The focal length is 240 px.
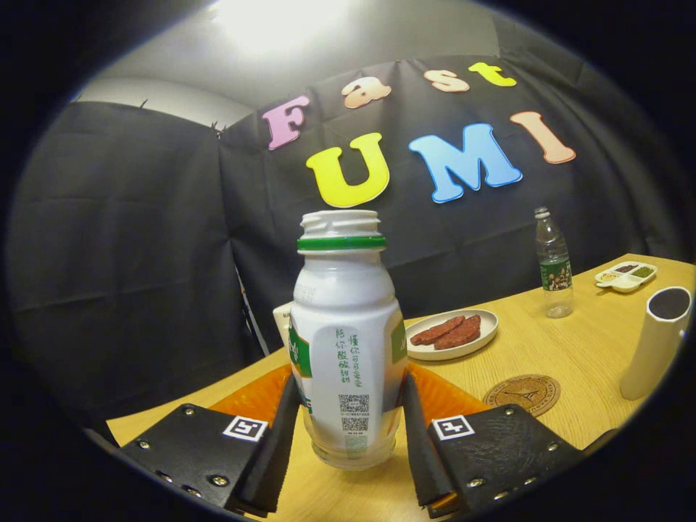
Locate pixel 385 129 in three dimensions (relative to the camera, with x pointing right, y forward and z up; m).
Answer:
(0.137, 0.773, 0.580)

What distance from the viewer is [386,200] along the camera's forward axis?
2.526 feet

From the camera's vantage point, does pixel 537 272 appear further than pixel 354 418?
Yes

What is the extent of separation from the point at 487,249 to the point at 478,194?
20.9 centimetres

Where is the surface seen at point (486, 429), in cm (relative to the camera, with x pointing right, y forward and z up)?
(4.6, 4.9, -6.5)

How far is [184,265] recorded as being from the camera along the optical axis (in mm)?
724

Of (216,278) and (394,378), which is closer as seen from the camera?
(394,378)

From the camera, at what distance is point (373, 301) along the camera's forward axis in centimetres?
9.1

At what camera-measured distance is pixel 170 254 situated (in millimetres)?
684

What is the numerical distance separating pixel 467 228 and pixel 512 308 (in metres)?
0.346

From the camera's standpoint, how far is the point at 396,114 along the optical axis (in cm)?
75.7

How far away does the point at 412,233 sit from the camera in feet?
2.430

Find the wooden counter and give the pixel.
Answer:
[558,348]

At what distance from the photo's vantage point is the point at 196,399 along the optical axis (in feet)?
1.092

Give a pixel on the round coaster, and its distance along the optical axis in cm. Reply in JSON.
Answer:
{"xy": [521, 394], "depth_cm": 16.8}

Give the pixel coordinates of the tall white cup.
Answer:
(656, 341)

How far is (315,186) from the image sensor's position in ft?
2.796

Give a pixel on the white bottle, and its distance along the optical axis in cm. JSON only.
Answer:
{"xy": [346, 327], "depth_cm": 8.7}

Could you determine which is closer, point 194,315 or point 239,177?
point 194,315

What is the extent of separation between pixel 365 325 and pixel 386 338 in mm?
12

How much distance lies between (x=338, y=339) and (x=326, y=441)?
80 mm
